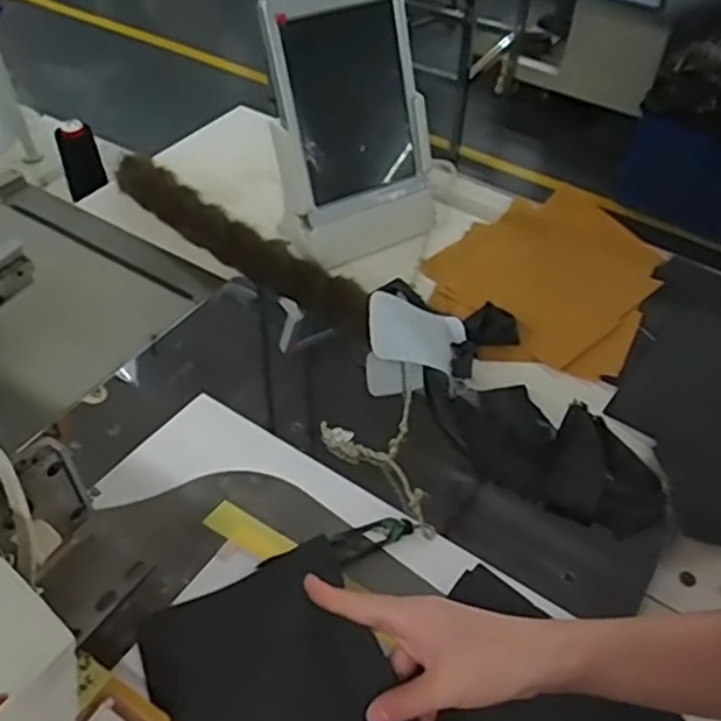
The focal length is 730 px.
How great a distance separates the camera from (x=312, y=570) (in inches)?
18.45

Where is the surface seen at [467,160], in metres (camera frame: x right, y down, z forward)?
(0.396, -0.736, 2.711)

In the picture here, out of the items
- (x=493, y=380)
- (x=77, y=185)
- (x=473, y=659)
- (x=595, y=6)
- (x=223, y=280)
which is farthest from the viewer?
(x=595, y=6)

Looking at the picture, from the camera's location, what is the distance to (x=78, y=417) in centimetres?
58.0

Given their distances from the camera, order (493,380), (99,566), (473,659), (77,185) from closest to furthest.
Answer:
(473,659) → (99,566) → (493,380) → (77,185)

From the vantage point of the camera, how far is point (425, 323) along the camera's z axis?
0.680 m

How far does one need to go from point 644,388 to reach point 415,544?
0.932ft

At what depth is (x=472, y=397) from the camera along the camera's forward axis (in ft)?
2.035

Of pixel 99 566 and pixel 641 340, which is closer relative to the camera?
pixel 99 566

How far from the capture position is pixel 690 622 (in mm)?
396

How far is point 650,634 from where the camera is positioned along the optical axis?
1.279 ft

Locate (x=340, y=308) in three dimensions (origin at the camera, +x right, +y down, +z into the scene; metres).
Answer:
(-0.018, -0.049, 0.684)

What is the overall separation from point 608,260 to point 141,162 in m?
0.525

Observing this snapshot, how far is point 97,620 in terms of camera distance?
1.444 feet

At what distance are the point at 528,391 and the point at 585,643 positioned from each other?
0.956ft

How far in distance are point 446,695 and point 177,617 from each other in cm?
18.6

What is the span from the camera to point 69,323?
2.249ft

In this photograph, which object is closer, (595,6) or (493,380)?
(493,380)

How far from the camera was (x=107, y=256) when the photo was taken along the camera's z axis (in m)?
0.752

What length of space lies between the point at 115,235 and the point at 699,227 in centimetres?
242.2

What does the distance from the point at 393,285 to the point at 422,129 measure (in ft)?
0.590

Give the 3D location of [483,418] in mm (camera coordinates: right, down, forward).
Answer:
(104, 49, 605)

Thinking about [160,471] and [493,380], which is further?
[493,380]
